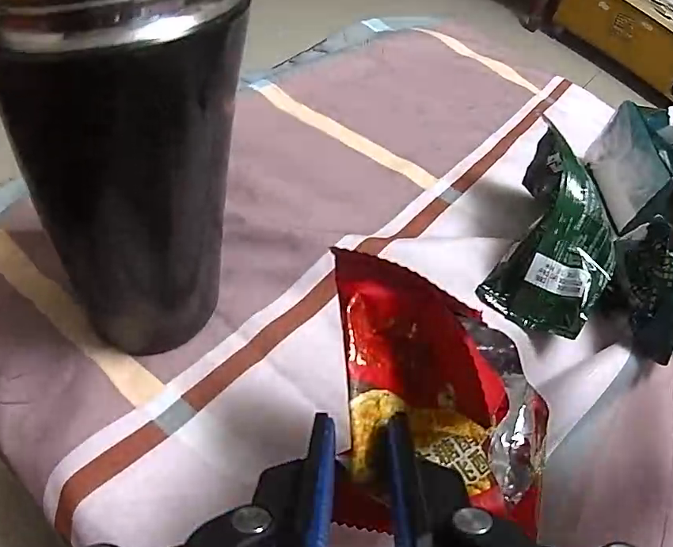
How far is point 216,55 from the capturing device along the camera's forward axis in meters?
0.108

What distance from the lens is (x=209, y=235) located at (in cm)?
16.8

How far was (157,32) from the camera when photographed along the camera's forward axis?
0.091 meters

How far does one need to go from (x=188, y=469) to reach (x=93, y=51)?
0.470 feet

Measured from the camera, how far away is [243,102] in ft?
1.004

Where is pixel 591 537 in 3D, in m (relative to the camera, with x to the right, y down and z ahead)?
(0.113, 0.116, 0.171)

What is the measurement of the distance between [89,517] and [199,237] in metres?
0.108

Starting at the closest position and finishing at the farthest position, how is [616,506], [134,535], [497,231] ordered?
1. [134,535]
2. [616,506]
3. [497,231]

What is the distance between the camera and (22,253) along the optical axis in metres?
0.204

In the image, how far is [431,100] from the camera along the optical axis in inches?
14.04

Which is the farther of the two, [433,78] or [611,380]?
[433,78]

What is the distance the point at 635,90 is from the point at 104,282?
235.3 cm

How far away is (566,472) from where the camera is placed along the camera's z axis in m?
0.190

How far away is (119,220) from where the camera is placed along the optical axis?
5.18 inches

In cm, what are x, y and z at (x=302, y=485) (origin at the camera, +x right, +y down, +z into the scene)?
(-0.7, 3.9, 8.5)

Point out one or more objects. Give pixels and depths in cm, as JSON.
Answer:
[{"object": "striped cloth", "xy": [188, 431], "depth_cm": 17.6}]

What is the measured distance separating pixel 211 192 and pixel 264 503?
0.101 meters

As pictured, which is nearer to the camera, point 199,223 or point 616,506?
point 199,223
